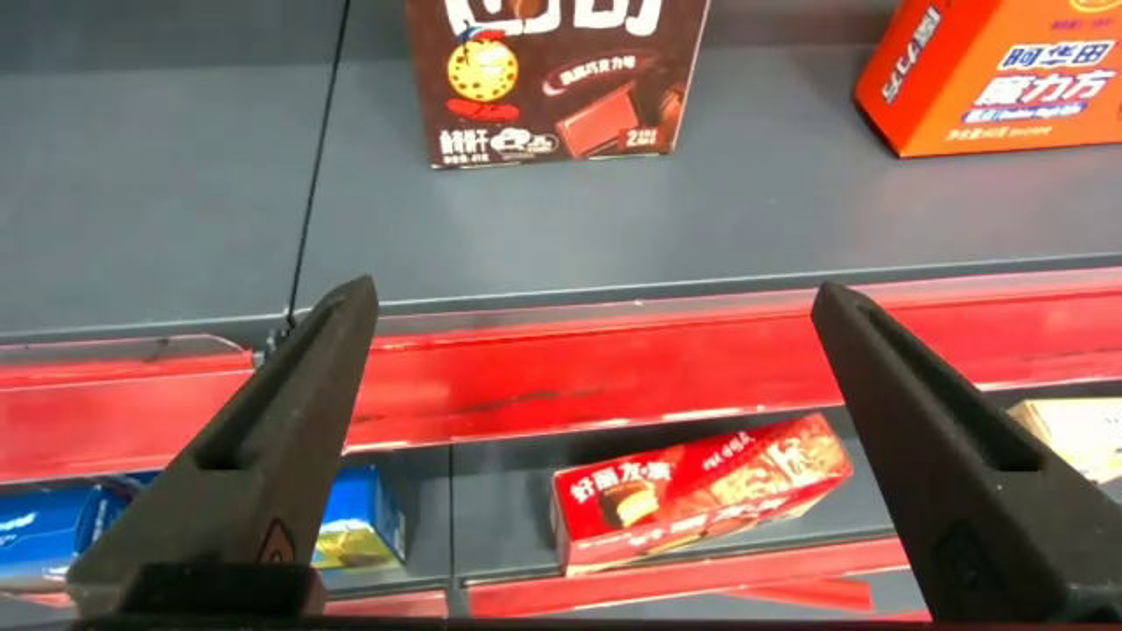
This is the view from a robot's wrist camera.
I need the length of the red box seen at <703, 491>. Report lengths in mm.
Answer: 239
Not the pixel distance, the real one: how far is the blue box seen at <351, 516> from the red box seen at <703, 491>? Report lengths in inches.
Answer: 10.7
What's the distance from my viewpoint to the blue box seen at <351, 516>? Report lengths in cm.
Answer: 42.9
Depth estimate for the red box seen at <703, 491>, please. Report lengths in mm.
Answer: 454
